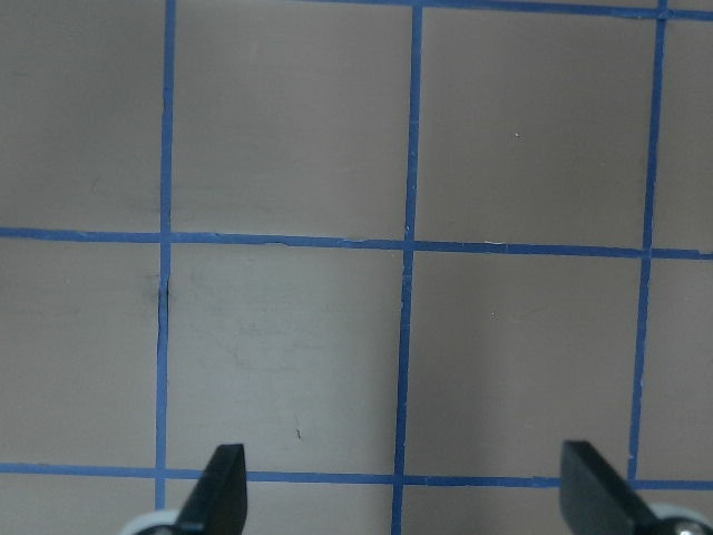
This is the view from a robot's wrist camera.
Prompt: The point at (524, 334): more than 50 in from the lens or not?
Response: no

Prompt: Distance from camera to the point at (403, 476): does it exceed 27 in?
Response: no

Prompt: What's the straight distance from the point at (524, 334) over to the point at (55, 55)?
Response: 21.2 in

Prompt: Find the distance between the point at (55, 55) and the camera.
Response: 19.6 in

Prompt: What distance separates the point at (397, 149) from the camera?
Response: 20.1 in

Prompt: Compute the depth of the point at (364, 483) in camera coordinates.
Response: 20.6 in

